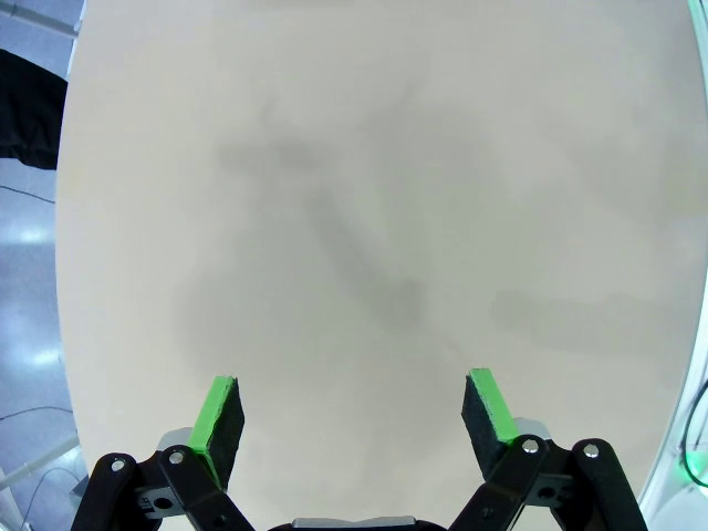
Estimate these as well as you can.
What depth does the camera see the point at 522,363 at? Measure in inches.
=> 10.2 in.
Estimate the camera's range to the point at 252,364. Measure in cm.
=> 30.7 cm.
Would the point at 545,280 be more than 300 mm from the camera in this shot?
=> Nope.
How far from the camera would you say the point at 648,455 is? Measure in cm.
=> 24.0 cm.
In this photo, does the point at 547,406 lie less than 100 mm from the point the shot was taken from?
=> Nope.
